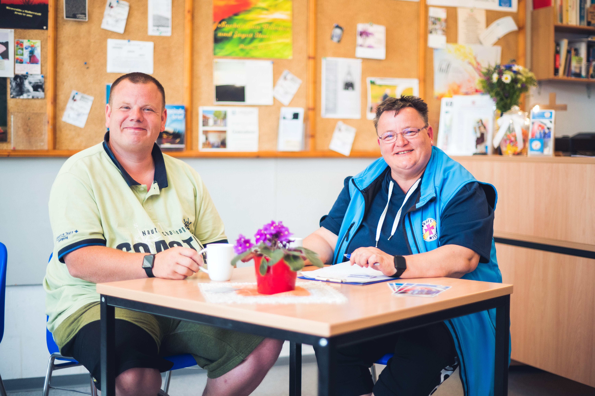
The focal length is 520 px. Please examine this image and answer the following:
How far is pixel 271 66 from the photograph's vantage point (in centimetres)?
301

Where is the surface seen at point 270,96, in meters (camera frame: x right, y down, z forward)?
(-0.16, -0.59, 3.02)

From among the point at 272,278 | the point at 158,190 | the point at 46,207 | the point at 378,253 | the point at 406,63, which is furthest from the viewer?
the point at 406,63

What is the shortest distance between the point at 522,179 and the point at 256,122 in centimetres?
150

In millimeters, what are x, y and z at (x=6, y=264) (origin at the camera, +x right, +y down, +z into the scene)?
(-1014, 233, 1795)

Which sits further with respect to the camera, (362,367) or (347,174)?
(347,174)

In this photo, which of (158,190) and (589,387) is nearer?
(158,190)

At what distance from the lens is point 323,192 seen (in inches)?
124

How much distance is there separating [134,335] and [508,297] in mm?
1070

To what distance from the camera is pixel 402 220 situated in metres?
1.82

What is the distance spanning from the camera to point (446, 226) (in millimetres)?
1688

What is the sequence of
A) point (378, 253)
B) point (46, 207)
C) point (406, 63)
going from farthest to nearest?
point (406, 63), point (46, 207), point (378, 253)

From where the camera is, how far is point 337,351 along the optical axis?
1.71 metres

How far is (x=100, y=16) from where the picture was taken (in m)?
2.76

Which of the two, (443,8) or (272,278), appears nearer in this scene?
(272,278)

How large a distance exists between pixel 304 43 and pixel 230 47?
0.44 meters

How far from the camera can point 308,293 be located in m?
1.24

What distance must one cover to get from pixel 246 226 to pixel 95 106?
3.48 ft

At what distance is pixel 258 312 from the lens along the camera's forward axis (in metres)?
1.04

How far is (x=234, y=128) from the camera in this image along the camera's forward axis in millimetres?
2988

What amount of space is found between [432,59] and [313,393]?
2.15m

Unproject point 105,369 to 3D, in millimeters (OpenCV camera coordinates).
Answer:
(-508, 452, 1363)

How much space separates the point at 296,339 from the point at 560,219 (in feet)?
6.65
